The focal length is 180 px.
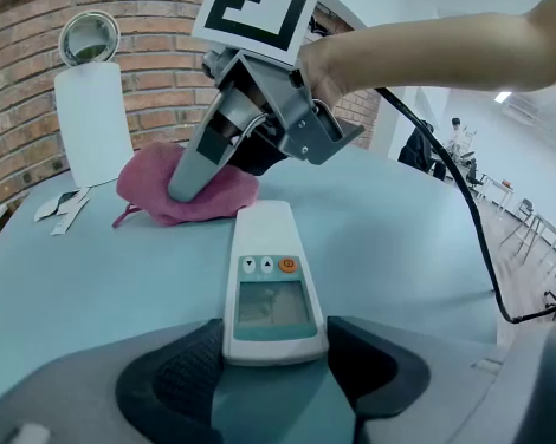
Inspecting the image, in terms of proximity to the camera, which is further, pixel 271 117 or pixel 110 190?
pixel 110 190

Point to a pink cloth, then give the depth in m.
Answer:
(148, 177), 0.140 m

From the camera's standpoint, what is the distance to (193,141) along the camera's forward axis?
11.6 cm

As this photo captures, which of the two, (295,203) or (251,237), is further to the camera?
(295,203)

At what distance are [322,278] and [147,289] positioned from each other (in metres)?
0.134

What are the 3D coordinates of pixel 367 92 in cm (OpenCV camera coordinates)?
(66.1, -96.5, 109.6)

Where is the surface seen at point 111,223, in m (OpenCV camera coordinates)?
(-0.194, 0.000, 0.163)

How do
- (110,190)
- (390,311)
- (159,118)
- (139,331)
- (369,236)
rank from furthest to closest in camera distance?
1. (159,118)
2. (110,190)
3. (369,236)
4. (390,311)
5. (139,331)

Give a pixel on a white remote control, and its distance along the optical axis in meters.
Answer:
[272, 282], 0.100 meters

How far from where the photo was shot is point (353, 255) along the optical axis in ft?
0.515

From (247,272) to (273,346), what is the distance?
0.145 ft

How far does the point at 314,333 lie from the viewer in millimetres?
82

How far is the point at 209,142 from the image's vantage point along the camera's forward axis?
0.119 metres

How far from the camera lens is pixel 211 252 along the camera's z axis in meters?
0.148

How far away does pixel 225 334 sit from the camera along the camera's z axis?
0.076 meters

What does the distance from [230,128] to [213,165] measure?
0.102ft

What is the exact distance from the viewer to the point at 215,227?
17.6 centimetres

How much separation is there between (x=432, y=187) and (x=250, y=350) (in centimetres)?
53.2

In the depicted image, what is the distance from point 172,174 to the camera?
14.6cm
